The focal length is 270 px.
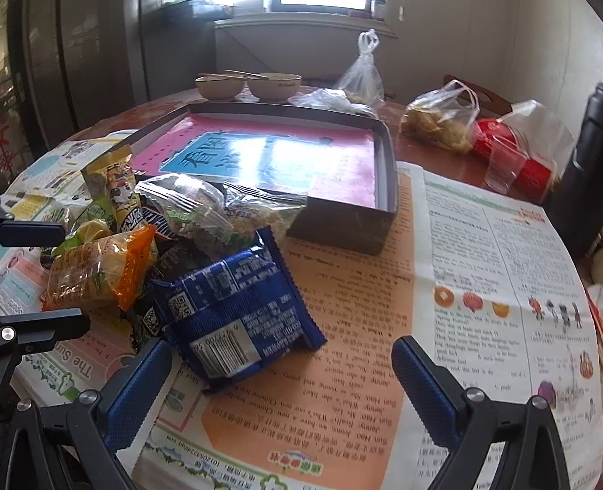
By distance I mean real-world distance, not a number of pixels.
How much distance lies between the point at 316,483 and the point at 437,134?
0.48 m

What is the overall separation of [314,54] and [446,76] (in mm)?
644

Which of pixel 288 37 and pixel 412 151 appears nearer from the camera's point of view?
pixel 412 151

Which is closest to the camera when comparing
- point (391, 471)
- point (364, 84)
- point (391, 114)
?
point (391, 471)

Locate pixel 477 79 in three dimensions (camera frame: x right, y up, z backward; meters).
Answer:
(0.907, 0.855, -0.942)

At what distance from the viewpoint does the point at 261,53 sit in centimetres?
112.1

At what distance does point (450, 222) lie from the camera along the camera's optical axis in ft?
0.78

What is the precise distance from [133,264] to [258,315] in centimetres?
7.6

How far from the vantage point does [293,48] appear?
1086 millimetres

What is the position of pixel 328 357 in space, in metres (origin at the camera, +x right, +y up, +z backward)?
(0.016, -0.062, -0.137)

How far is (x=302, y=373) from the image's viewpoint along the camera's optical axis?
12.9 cm

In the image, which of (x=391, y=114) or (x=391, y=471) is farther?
(x=391, y=114)

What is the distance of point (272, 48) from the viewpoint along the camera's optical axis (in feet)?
3.60

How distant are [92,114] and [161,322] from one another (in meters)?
1.24

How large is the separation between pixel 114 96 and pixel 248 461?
1166 millimetres

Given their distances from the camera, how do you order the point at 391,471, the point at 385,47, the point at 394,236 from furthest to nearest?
the point at 385,47
the point at 394,236
the point at 391,471

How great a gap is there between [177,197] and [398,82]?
1360 mm

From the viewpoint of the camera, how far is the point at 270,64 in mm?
1163

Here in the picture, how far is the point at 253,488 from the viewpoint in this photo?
81 mm

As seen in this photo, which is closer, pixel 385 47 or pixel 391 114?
pixel 391 114

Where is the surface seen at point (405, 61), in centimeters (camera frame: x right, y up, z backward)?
(52.2, 90.6, -100.6)

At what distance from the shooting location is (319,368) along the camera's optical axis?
132 mm

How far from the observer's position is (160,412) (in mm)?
102
